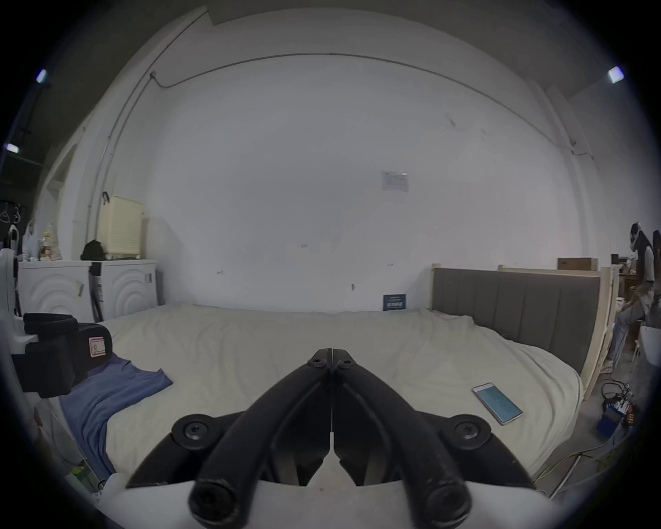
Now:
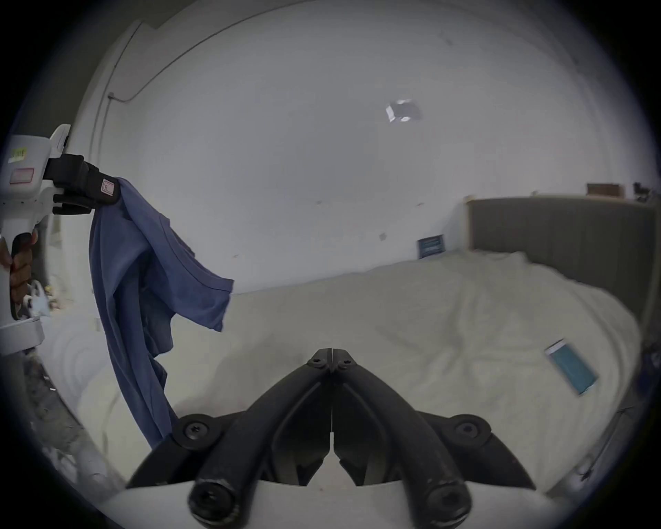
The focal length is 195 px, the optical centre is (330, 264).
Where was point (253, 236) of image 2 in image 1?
[242, 261]
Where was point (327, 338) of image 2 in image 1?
[290, 357]
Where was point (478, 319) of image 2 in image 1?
[414, 361]
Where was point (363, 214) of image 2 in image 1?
[341, 264]
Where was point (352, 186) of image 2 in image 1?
[336, 238]
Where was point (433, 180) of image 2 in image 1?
[407, 245]
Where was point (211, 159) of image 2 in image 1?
[222, 181]
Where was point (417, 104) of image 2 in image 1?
[407, 178]
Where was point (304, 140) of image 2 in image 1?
[305, 189]
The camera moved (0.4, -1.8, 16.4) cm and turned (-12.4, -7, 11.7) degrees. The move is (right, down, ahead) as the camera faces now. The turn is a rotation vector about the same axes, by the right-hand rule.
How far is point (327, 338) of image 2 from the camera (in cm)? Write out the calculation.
In image 1: (290, 357)
Lens distortion: too large to triangulate
Depth ≈ 55.6 cm
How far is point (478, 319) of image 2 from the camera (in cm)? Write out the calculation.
In image 1: (414, 361)
Lens distortion: too large to triangulate
Depth ≈ 41.8 cm
